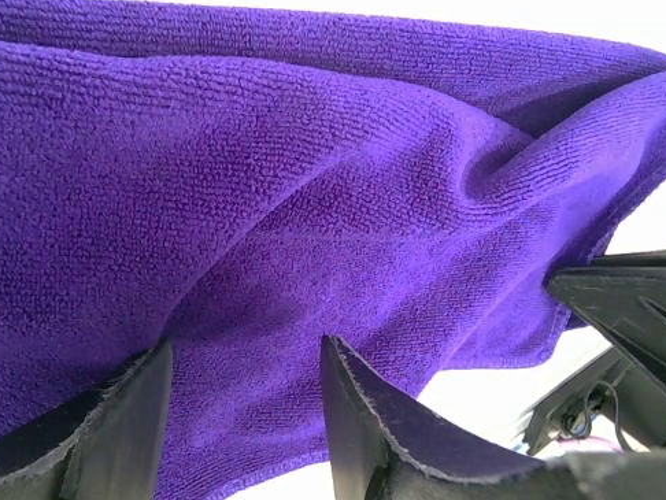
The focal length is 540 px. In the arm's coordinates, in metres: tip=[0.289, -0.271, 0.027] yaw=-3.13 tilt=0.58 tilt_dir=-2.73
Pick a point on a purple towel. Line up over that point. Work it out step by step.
Purple towel: at (73, 181)
Going straight down, the gripper lands at: (242, 336)
Error right in the image ≈ -0.035 m
Error up in the image ≈ 0.060 m
Image right, in the arm's axes = (cos(yaw), sin(yaw)) = (cos(-3.13), sin(-3.13)) = (-1.000, -0.012)
Image up, in the arm's axes = (-sin(yaw), cos(yaw)) = (0.012, -1.000)
Move = error right × image right + error up × image up = -0.035 × (-1.000, -0.012) + 0.060 × (0.012, -1.000) = (0.036, -0.060) m
New position = tip + move = (0.289, -0.271) + (0.036, -0.060) = (0.325, -0.331) m
Length of the move = √(0.036² + (-0.060)²) = 0.070 m
Lined up already (within 0.02 m)? 0.070 ≥ 0.02, so no
